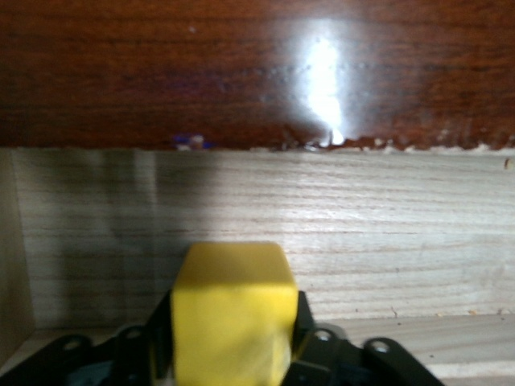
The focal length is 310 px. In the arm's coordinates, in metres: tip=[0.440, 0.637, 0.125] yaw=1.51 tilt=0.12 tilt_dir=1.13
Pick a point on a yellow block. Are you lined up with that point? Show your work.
Yellow block: pixel (234, 310)
Spot straight below the gripper: (238, 307)
Offset right in the picture ≈ -0.003 m
Offset up in the picture ≈ 0.019 m
Picture right, in the arm's axes = (cos(yaw), sin(yaw)) = (cos(1.51), sin(1.51)) = (0.061, 0.998)
Picture up, in the arm's axes = (-sin(yaw), cos(yaw)) = (-0.998, 0.061)
Move = offset right · picture right + offset up · picture up = -0.003 · (0.061, 0.998) + 0.019 · (-0.998, 0.061) = (-0.019, -0.002) m
Goal = tip + move = (0.440, 0.637) + (-0.019, -0.002) = (0.421, 0.635) m
Length of the move = √((-0.019)² + (-0.002)²) = 0.019 m
Lined up (within 0.02 m)? 0.019 < 0.02, so yes
